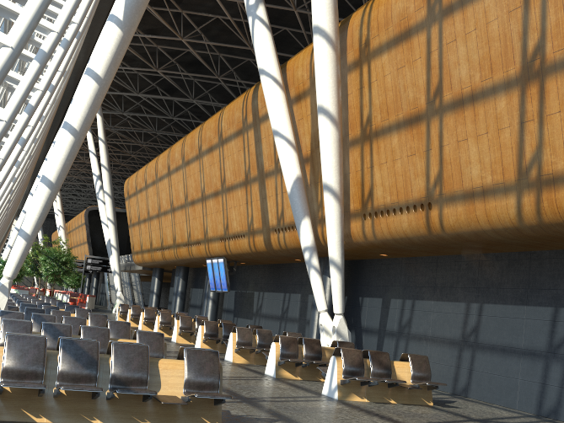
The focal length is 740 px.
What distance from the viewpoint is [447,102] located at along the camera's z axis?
13306 millimetres

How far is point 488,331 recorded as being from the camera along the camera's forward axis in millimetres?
14819

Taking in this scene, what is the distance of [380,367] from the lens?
41.7 feet

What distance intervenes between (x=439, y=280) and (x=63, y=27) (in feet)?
36.0

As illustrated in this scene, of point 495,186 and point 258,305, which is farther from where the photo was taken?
point 258,305

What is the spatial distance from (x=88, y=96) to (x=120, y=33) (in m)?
1.38

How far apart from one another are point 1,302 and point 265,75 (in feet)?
28.8

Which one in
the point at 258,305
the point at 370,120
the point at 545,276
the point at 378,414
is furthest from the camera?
the point at 258,305

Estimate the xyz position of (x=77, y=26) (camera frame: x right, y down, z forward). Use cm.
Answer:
(-293, -264, 1101)

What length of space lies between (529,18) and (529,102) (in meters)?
1.22

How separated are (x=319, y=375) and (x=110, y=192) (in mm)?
33836

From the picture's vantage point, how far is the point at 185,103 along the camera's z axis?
6386cm

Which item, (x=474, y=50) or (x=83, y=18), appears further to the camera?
(x=474, y=50)

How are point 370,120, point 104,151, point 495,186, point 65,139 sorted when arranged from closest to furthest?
1. point 495,186
2. point 65,139
3. point 370,120
4. point 104,151

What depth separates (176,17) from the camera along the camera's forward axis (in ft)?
143

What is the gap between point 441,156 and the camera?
13615mm

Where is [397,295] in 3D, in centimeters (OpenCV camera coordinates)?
(290, 211, 1847)

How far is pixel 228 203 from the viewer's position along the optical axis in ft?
85.1

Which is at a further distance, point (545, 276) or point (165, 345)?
point (545, 276)

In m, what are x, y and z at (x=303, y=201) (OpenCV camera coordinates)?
(0.54, -0.24, 18.87)

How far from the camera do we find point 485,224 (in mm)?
12658

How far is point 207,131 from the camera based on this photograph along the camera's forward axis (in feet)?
89.9

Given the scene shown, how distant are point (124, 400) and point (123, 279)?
52.3 metres
